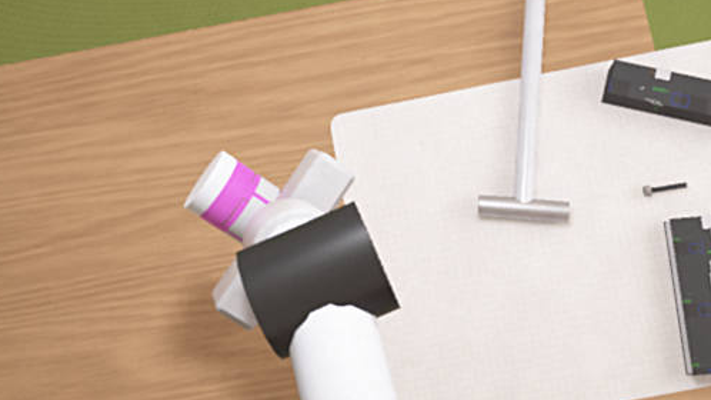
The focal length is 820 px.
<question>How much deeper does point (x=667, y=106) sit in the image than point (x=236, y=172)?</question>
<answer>~9.9in.</answer>
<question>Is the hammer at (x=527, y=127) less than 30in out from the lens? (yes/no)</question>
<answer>No.</answer>
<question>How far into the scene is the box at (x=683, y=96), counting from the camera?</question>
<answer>~39.3in.</answer>
